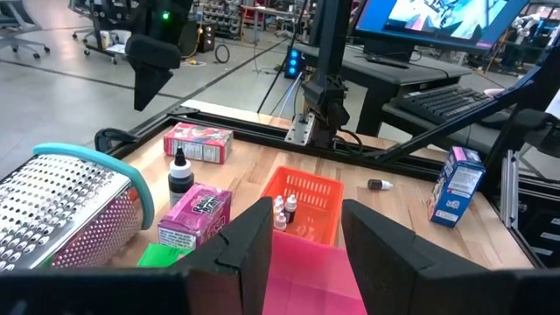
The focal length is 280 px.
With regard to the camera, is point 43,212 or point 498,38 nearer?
point 43,212

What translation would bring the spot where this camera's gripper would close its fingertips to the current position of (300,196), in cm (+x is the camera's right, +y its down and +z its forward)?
(2.1, 4.2, 37.4)

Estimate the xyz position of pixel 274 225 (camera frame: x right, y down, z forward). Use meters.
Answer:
(-0.011, 0.089, 0.390)

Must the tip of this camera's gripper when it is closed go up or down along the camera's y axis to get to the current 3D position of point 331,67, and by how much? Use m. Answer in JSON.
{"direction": "up", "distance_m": 0.205}

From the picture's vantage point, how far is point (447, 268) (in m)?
0.058

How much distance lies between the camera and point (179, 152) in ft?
1.213

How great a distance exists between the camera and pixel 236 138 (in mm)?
664

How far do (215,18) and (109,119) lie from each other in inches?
138.00

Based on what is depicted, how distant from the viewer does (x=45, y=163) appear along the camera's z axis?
12.19 inches

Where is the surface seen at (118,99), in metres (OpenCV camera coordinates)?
(-1.679, -0.628, 2.885)

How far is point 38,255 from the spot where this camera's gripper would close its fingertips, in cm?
26.7

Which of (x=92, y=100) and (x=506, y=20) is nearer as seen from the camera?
(x=506, y=20)

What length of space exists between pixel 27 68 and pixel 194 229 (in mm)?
4301

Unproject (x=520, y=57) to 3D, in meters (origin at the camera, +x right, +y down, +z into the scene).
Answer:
(4.066, -1.766, 4.797)

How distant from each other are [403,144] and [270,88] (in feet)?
9.568

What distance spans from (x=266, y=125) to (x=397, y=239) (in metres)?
0.650

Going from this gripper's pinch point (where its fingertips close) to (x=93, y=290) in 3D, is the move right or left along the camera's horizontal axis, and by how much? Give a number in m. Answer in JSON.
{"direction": "left", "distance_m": 0.034}

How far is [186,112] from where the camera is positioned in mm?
706

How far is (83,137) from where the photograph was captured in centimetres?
219.6

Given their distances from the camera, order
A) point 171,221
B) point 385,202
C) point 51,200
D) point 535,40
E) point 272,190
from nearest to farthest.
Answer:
point 171,221, point 51,200, point 272,190, point 385,202, point 535,40

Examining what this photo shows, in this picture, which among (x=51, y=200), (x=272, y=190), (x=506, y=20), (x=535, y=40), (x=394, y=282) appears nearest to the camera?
(x=394, y=282)

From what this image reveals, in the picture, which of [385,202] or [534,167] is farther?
[534,167]

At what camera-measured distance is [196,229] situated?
24.4 centimetres

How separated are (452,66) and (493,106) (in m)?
0.738

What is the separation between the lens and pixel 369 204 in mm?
519

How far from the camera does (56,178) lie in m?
0.294

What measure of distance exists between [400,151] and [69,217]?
22.68 inches
